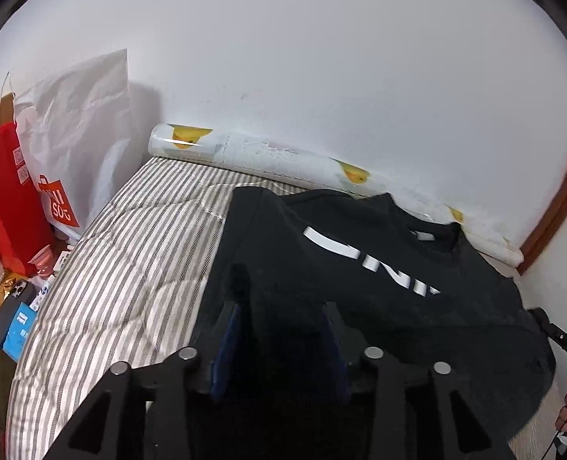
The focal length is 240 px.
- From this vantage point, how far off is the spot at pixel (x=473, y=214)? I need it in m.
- 0.417 m
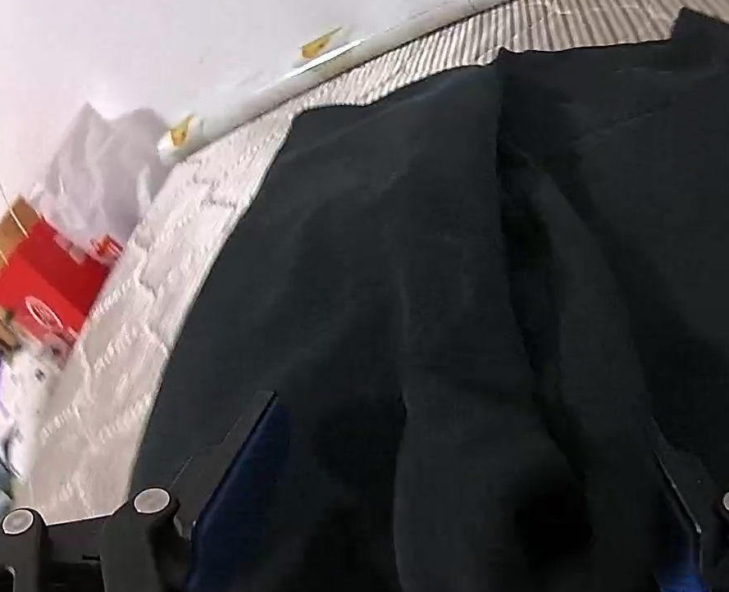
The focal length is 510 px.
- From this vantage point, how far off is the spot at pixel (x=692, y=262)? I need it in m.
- 0.140 m
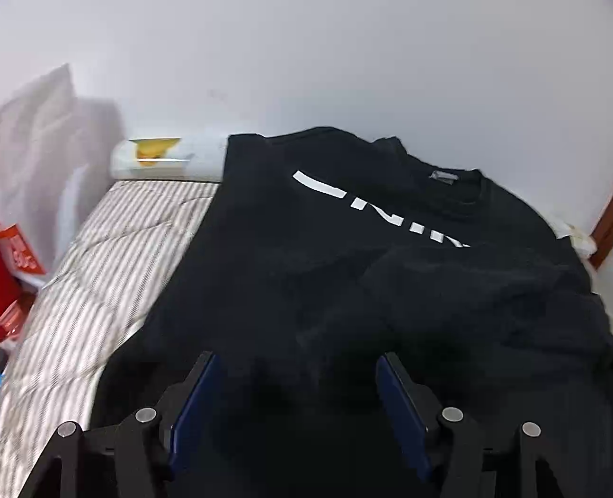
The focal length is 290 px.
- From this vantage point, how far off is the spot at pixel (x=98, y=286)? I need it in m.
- 0.189 m
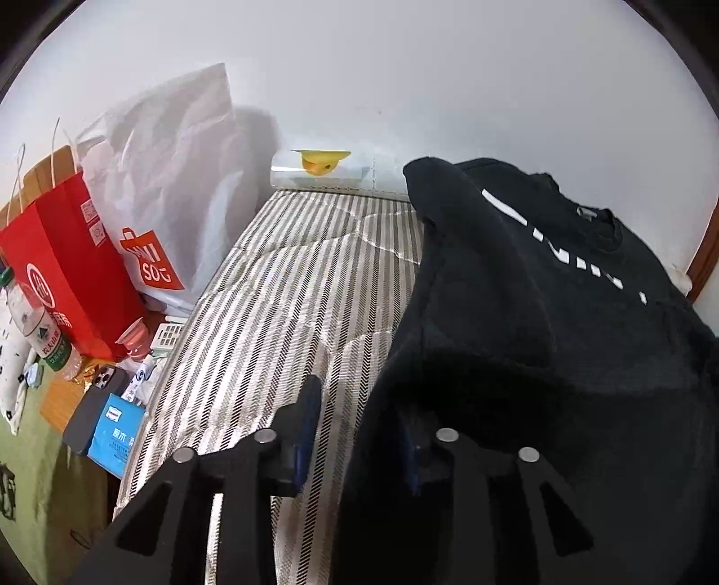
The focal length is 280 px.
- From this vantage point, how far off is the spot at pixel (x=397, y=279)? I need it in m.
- 0.197 m
